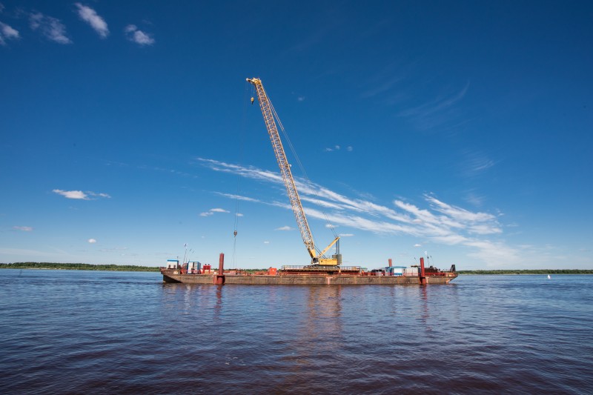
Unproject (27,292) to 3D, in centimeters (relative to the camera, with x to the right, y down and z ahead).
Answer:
(-5122, 1809, 5441)

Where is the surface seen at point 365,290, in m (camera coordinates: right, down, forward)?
(16.01, 21.63, 66.62)

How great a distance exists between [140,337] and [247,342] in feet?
26.2

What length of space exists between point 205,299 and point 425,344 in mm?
34999

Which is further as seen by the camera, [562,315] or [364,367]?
[562,315]

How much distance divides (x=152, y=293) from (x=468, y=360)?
2262 inches

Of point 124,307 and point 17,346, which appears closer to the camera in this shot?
point 17,346

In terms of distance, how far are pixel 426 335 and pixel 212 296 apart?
37.7 m

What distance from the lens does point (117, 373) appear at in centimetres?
1301

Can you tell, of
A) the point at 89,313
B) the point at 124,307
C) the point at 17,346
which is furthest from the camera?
the point at 124,307

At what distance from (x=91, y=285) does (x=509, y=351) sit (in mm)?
91100

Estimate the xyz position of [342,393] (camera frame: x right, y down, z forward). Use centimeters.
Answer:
(172, 739, 1074)

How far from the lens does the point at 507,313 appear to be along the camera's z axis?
32.8 m

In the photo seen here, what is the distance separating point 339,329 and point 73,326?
2217 centimetres

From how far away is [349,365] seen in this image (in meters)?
14.1

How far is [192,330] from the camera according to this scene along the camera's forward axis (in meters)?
22.2

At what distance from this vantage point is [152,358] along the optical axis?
1530 cm

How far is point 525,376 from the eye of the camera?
13195mm

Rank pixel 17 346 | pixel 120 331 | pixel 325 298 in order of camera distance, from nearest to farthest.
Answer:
pixel 17 346
pixel 120 331
pixel 325 298

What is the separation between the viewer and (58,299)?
145ft

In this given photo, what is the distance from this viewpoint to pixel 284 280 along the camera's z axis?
7925 centimetres

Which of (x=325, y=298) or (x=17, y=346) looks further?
(x=325, y=298)

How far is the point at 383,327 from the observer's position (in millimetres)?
23703
